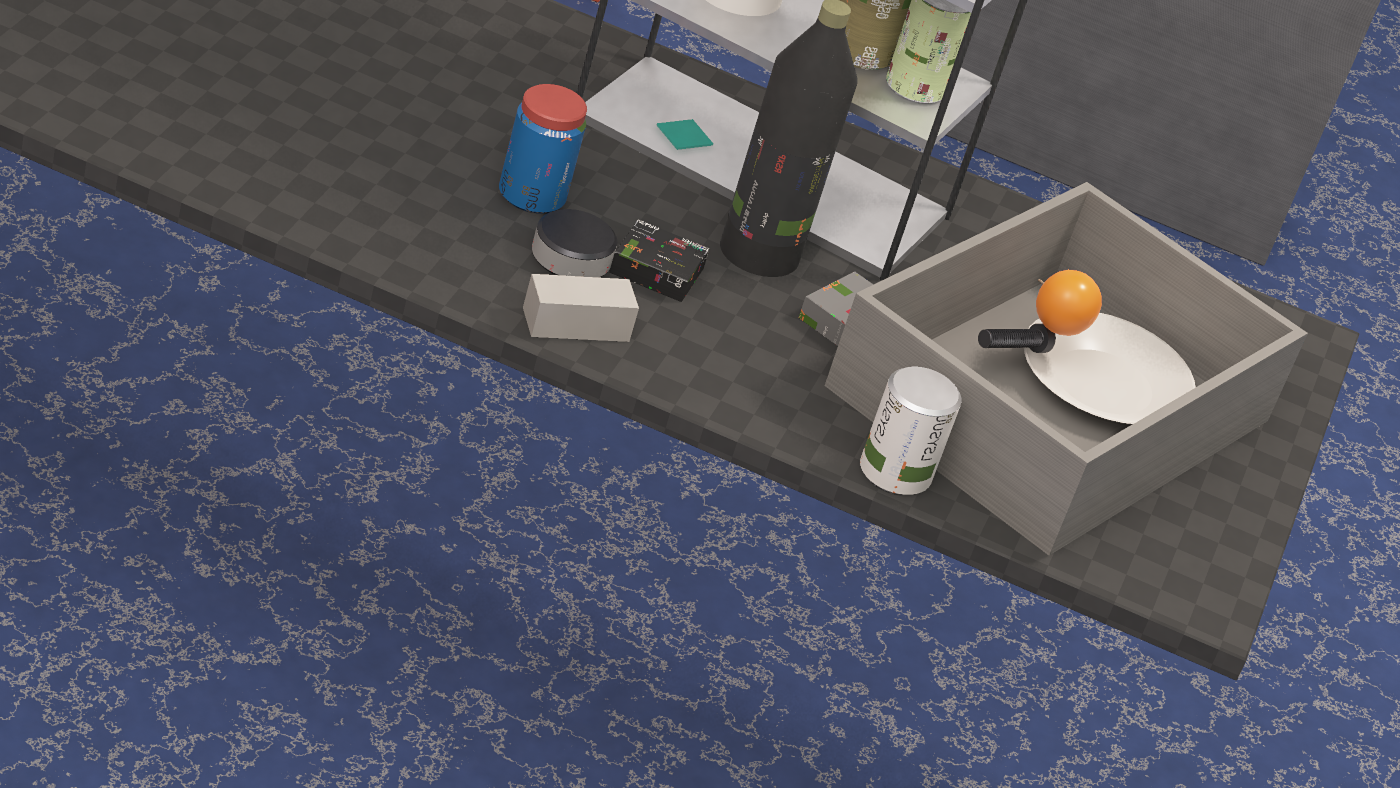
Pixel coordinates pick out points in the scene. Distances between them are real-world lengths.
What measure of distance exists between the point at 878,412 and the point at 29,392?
1484mm

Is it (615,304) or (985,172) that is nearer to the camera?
(615,304)

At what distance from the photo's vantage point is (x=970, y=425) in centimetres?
303.3

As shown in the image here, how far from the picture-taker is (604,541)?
13.468ft

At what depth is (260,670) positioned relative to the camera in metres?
3.761

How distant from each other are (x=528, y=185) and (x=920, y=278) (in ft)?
1.398

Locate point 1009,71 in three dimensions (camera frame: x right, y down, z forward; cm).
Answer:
(50.2, -52.3, 501.4)

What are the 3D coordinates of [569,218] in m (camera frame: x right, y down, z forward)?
(-0.135, -0.182, 3.209)

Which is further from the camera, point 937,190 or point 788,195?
point 937,190

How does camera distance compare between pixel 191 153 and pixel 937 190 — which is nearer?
pixel 191 153

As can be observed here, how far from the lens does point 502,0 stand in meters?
3.583

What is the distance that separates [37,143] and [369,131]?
0.357m

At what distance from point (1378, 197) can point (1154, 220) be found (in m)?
0.488

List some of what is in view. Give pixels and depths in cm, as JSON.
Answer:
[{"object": "tile", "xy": [684, 134], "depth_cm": 342.7}, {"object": "bottle", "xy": [792, 148], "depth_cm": 317.6}]

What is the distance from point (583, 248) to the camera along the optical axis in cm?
317.3

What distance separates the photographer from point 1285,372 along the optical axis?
3.241 meters

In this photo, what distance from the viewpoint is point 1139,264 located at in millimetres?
3323

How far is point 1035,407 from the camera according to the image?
320.3cm
